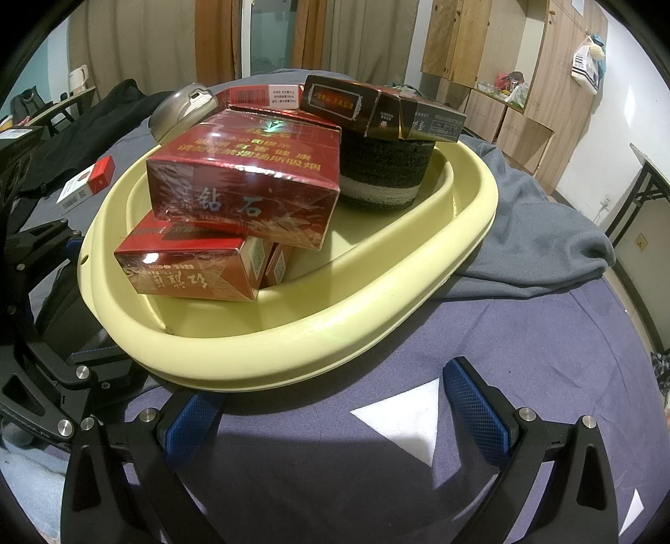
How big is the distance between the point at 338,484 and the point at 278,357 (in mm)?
68

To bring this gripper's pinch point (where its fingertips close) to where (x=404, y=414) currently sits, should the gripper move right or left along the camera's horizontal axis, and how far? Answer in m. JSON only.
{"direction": "right", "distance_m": 0.030}

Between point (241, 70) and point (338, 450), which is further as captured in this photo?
point (241, 70)

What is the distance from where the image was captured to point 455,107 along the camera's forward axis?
138.6 centimetres

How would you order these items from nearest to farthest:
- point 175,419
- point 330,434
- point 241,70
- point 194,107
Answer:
point 175,419 → point 330,434 → point 194,107 → point 241,70

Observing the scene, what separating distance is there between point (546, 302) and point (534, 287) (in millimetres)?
15

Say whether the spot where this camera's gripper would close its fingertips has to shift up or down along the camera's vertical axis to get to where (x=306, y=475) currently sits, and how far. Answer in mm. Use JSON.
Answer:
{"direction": "down", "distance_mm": 44}

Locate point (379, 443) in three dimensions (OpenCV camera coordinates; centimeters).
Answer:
(1.9, 6.9, 9.5)

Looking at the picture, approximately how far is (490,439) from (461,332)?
0.069 meters

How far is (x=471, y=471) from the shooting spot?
8.3 centimetres

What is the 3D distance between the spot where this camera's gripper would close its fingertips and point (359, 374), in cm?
1.7

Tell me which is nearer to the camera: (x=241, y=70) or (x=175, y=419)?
(x=175, y=419)

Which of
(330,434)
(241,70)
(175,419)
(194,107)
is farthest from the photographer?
(241,70)

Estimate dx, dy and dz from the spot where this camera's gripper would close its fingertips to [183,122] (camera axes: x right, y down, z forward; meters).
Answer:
(-0.107, -0.147, 0.002)

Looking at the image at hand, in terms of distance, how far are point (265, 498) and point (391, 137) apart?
18.8 centimetres

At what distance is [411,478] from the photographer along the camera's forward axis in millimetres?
84

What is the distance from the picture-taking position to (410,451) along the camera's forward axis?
0.305 feet

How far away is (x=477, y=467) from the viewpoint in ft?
0.277

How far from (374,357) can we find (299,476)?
0.067 metres

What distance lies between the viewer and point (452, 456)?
90mm

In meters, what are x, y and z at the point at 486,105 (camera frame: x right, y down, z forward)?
(0.965, -1.134, 1.162)

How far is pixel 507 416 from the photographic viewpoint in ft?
0.213

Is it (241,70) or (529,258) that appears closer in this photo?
(529,258)

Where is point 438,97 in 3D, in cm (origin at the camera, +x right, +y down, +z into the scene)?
(77.1, -139.4, 147.3)

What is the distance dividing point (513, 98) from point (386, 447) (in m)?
1.848

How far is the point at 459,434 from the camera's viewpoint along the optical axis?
9.7cm

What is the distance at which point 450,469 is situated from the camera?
0.282ft
